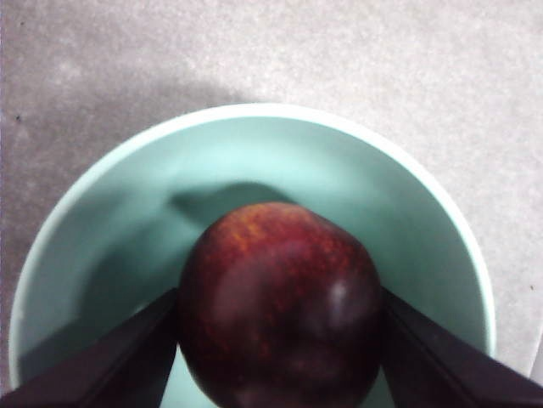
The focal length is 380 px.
**hey which is further back, pixel (x=276, y=153) or the teal bowl at (x=255, y=111)**
Pixel (x=276, y=153).

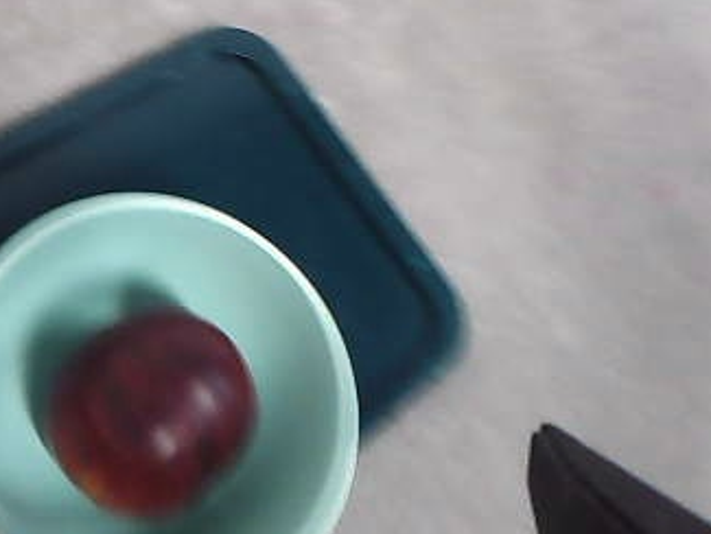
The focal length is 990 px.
**hey which is further back, pixel (x=534, y=237) or the bowl at (x=22, y=486)**
Pixel (x=534, y=237).

